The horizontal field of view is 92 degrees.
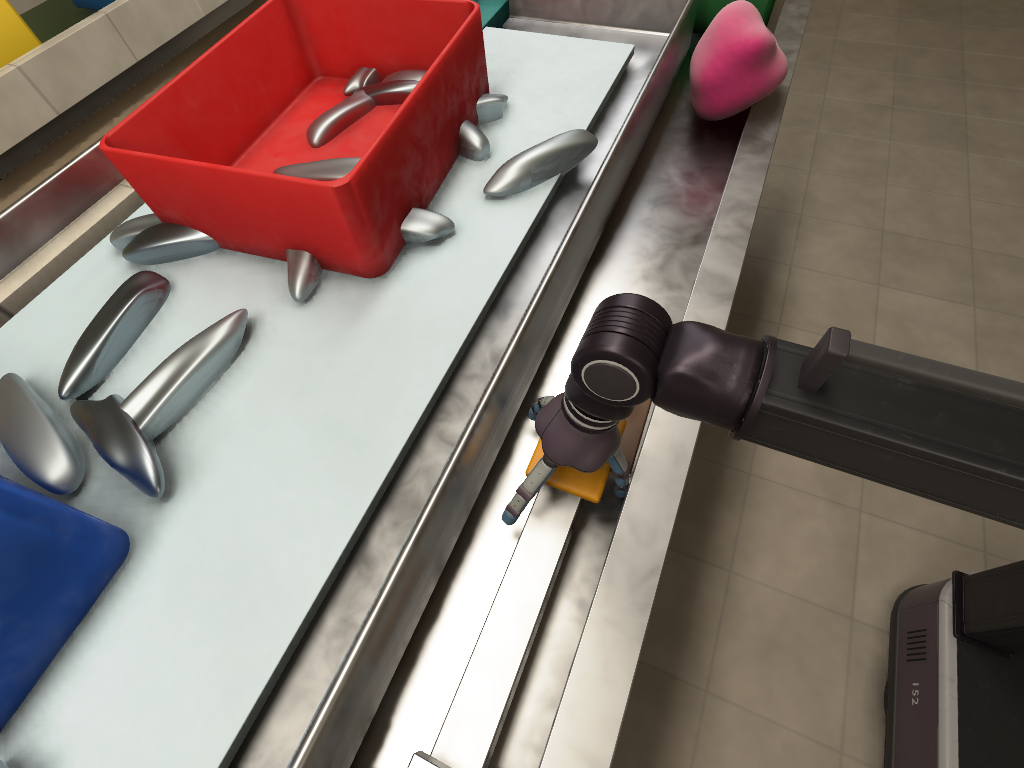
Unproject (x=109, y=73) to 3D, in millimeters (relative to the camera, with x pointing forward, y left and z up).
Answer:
(1475, 1195, 922)

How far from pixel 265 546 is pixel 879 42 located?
3670 mm

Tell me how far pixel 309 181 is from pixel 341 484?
38.3 cm

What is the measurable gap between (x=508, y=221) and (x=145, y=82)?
1.597 metres

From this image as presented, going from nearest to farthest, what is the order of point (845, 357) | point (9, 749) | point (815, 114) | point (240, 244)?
point (845, 357) < point (9, 749) < point (240, 244) < point (815, 114)

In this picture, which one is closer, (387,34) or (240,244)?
(240,244)

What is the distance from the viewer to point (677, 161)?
3.115ft

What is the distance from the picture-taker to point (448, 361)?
2.221 ft

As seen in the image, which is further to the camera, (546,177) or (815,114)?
(815,114)

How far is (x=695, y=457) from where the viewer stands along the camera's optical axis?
1.517 meters

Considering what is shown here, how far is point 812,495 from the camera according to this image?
56.35 inches

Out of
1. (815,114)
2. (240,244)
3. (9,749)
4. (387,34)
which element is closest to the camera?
(9,749)

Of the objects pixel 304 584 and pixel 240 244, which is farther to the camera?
pixel 240 244

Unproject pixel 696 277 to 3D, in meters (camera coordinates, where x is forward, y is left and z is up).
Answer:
(0.743, -0.276, 0.159)

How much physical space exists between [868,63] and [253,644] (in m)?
3.510

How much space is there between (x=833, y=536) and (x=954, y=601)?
0.332m

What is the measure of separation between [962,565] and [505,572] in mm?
1448

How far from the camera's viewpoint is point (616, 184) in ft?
2.770

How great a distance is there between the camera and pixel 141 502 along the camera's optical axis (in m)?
0.601

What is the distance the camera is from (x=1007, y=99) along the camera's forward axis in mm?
2321

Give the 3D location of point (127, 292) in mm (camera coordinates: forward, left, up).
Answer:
(741, 574, 137)

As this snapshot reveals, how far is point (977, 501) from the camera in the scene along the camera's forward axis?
1.098ft

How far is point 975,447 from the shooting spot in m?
0.314
